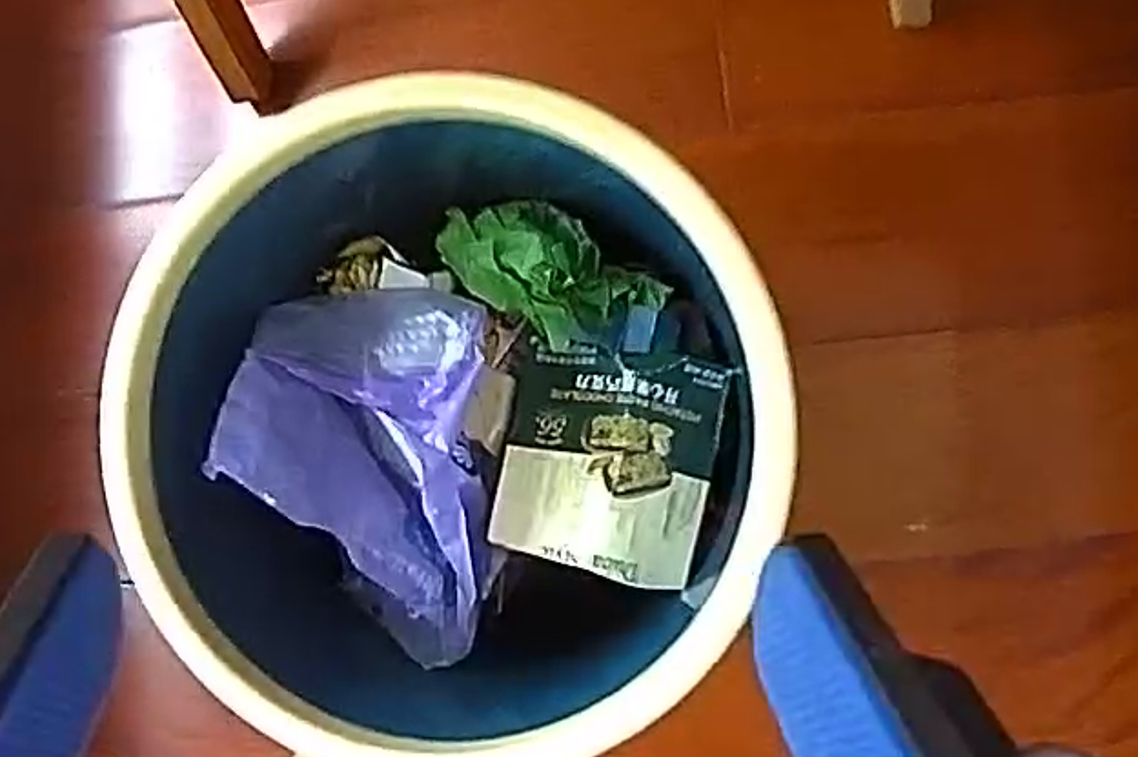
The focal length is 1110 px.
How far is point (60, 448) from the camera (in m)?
0.69
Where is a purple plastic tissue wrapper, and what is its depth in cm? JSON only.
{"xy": [346, 395], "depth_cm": 42.1}
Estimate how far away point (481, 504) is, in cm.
42.9
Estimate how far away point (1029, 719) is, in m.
0.50
